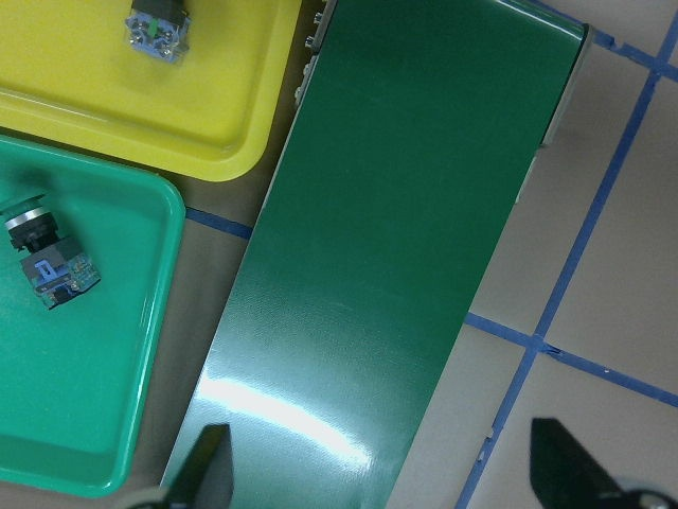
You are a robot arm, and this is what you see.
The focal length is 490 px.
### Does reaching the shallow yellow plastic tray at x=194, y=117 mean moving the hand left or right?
left

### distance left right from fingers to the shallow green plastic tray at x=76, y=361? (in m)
0.218 meters left

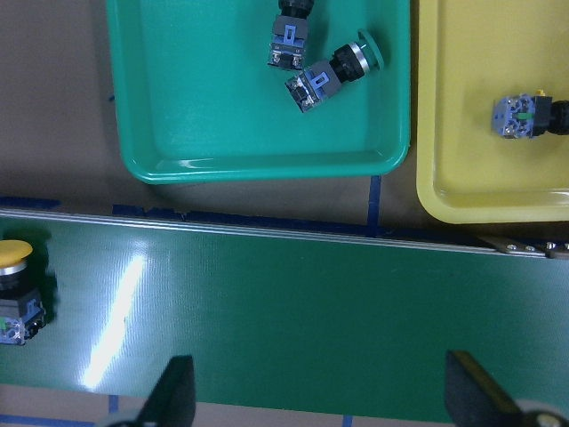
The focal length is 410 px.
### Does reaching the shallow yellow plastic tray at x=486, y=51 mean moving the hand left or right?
right

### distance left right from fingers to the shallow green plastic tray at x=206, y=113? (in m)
0.085 meters left

